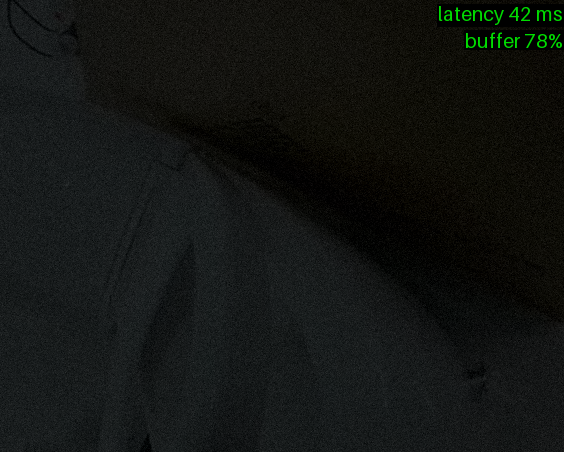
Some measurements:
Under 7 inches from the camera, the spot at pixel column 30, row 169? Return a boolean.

False

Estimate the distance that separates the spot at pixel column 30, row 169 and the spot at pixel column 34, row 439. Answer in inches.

Approx. 43.2 inches

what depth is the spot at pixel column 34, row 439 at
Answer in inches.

Approx. 27.0 inches

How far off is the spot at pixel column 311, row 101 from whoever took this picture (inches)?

Approx. 9.3 inches

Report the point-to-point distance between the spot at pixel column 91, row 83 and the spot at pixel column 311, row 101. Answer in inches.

Approx. 13.3 inches

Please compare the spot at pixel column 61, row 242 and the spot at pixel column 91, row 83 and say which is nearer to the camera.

The spot at pixel column 91, row 83

